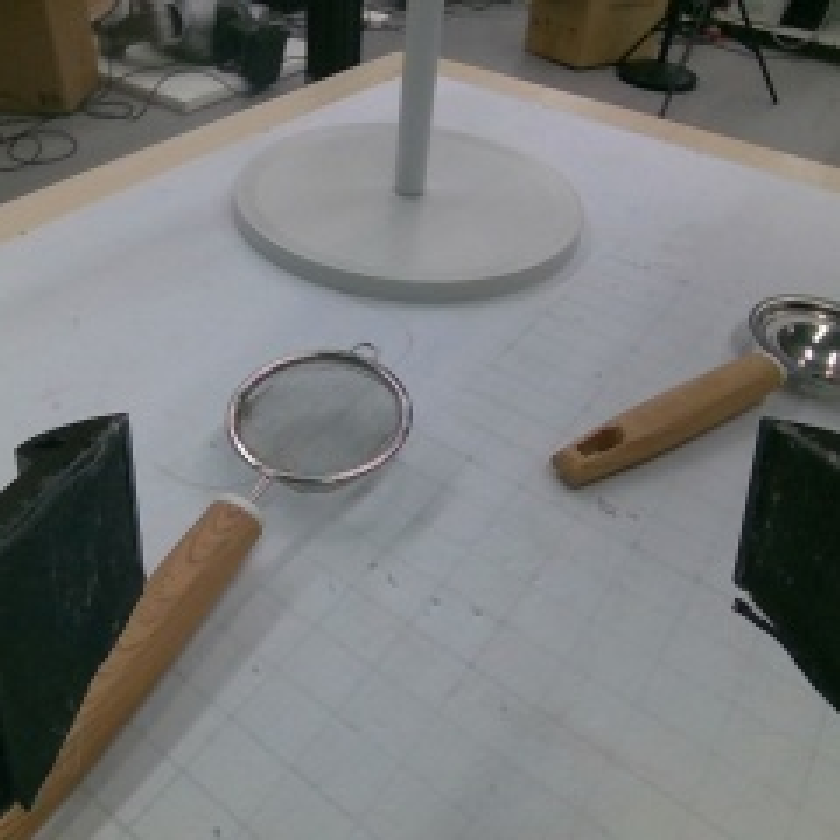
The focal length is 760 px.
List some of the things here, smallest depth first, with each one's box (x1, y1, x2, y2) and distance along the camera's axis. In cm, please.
1. metal ladle wooden handle: [553, 354, 788, 486]; 32.2 cm
2. white round stand: [234, 122, 581, 301]; 43.7 cm
3. black tripod: [616, 0, 777, 116]; 260.8 cm

